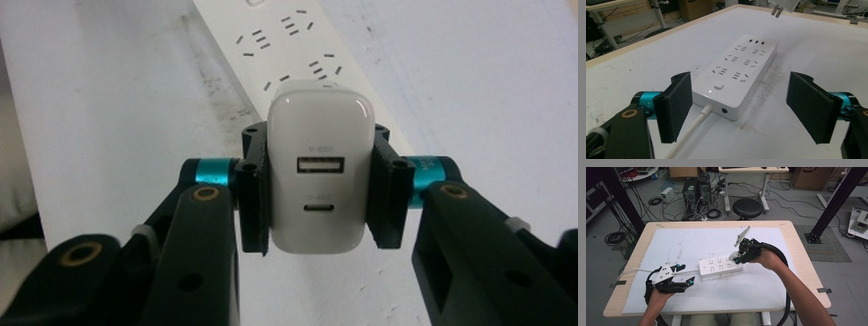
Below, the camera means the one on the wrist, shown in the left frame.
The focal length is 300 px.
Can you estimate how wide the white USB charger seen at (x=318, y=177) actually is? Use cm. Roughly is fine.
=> 3
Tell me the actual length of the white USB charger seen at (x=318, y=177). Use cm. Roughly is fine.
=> 5
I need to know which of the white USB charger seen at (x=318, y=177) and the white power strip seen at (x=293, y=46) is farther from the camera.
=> white power strip
